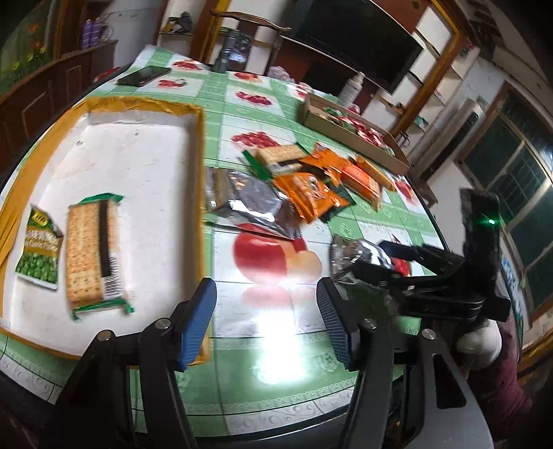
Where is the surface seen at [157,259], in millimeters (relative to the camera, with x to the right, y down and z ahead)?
(-88, 26, 155)

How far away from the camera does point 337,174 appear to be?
11.10 inches

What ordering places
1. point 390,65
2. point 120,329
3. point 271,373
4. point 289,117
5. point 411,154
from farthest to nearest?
point 411,154
point 390,65
point 289,117
point 271,373
point 120,329

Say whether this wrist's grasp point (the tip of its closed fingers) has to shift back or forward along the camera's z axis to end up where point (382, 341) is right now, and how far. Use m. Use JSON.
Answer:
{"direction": "back", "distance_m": 0.070}

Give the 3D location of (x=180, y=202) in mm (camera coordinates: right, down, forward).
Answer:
(-83, -23, 195)

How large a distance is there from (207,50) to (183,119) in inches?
53.80

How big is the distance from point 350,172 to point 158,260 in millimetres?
303

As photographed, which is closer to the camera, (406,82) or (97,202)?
(97,202)

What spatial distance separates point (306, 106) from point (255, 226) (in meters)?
0.386

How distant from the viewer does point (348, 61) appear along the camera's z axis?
1268mm

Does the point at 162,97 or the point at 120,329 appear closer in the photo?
the point at 120,329

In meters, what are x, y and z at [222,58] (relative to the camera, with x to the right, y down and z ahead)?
(-0.127, -0.496, 0.474)

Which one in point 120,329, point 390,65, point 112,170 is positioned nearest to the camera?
point 120,329

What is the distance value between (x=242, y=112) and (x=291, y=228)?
27.3cm

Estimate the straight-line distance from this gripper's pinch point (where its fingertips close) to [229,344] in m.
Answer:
0.060

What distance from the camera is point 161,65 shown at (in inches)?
16.91

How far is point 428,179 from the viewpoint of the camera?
220.8 cm

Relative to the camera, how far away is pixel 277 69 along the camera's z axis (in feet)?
4.158

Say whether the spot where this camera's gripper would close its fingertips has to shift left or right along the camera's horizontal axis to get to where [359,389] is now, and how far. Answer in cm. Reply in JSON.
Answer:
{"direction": "right", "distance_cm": 2.7}

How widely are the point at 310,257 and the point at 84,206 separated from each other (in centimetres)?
22.3

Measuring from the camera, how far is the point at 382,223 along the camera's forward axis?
12.19 inches

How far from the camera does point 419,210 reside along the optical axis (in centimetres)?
41.7

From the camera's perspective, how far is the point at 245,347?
143 millimetres

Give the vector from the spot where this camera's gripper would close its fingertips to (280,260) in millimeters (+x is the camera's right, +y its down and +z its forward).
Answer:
(14, -3, 71)

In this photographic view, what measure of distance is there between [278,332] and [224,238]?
0.096 m

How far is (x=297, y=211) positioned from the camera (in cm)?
22.6

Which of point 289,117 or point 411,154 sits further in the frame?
point 411,154
